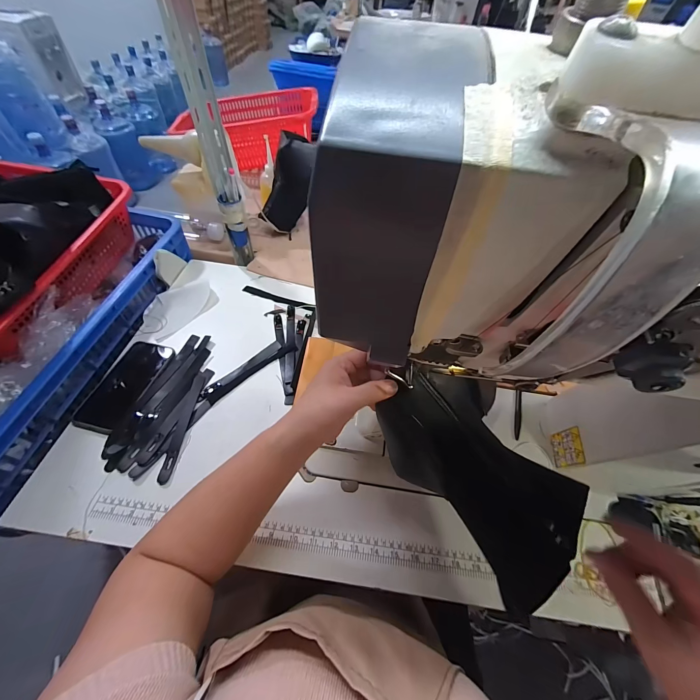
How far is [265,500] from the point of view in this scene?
30.7 cm

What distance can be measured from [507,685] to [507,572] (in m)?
1.030

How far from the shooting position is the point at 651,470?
1.232 ft

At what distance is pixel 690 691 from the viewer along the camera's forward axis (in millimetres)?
187

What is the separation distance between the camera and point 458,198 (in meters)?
0.101

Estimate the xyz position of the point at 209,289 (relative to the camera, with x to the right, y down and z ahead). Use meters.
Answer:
(-0.280, -0.121, 0.607)

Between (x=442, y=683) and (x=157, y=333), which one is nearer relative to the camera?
(x=442, y=683)

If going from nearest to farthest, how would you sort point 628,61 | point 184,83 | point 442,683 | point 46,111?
point 628,61, point 442,683, point 184,83, point 46,111

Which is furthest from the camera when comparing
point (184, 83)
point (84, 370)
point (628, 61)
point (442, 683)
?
point (84, 370)

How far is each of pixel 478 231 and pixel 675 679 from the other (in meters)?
0.306

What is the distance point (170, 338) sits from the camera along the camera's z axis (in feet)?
1.799

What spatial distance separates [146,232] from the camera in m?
0.689

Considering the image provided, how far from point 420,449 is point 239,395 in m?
0.318

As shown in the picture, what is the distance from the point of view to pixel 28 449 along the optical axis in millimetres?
431

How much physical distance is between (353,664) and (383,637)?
0.176 feet

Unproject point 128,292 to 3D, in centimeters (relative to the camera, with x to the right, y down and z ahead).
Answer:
(-39.7, -10.4, 54.6)

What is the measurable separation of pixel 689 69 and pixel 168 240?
71.6cm

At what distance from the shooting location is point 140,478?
1.334ft

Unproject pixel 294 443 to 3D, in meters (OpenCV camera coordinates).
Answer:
(-0.052, 0.088, 0.287)

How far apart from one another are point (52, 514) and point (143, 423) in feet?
0.442

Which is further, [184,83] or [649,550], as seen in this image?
[184,83]

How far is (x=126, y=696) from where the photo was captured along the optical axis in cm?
18.1
